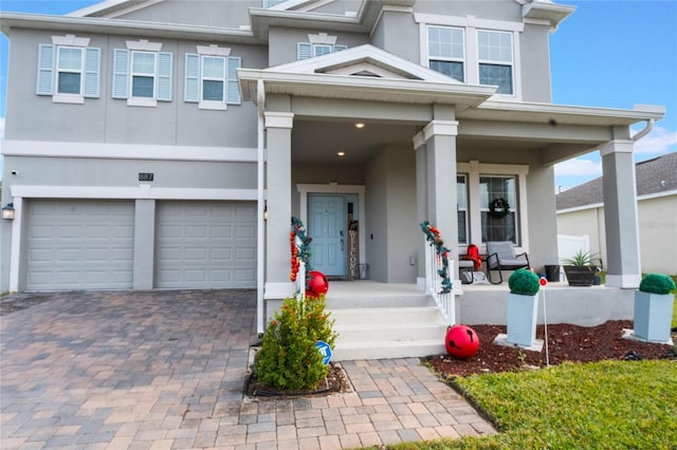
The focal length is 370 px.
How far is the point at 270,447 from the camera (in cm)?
241

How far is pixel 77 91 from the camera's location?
7.88 m

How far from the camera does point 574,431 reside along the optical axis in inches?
100.0

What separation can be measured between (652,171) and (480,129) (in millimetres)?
13309

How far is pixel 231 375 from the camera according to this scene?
11.9ft

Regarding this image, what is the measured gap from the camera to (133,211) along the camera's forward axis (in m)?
8.07

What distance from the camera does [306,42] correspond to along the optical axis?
25.5ft

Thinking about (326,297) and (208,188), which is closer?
(326,297)

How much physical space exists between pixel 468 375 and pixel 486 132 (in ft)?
12.2

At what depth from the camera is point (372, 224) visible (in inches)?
303

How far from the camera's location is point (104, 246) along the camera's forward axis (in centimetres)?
793

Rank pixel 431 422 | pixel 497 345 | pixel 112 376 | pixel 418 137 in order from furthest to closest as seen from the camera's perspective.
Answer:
pixel 418 137, pixel 497 345, pixel 112 376, pixel 431 422

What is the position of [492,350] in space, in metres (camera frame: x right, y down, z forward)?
(1.79, 1.46, 4.30)

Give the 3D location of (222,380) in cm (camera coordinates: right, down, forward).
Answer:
(-110, 148, 350)

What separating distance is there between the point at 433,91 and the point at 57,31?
821cm

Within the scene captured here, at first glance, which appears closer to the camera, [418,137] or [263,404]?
[263,404]

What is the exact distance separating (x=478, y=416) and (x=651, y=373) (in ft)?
7.02

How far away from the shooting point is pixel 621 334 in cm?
504

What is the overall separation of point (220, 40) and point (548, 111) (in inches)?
272

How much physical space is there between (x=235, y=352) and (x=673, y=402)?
4111 mm

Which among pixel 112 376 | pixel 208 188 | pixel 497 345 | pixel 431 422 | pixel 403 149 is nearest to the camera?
pixel 431 422

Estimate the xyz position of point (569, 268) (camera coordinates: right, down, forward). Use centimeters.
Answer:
(380, 72, 607)
